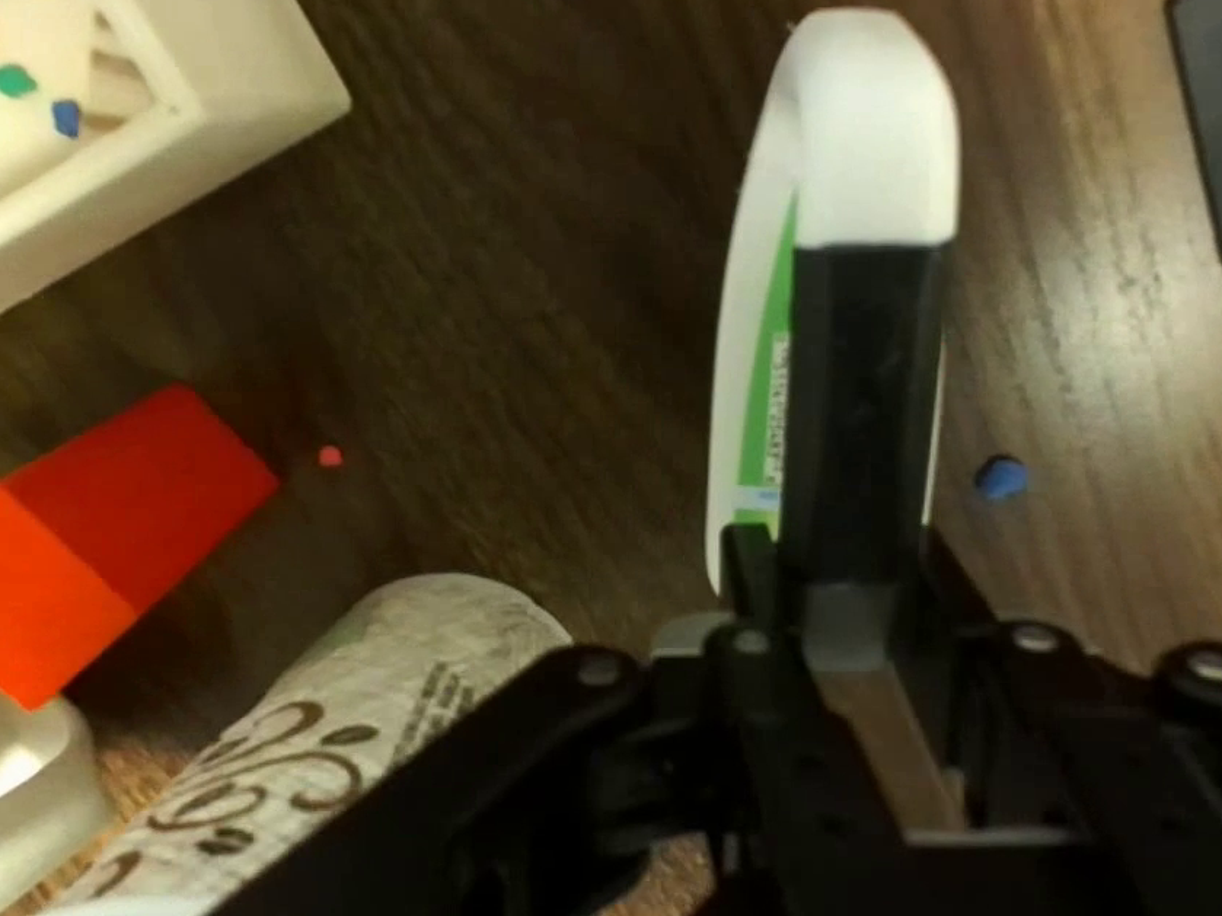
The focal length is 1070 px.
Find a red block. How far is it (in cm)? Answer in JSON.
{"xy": [72, 546], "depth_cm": 16.4}
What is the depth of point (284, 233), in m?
0.206
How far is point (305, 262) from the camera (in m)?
0.208
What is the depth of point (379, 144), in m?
0.199
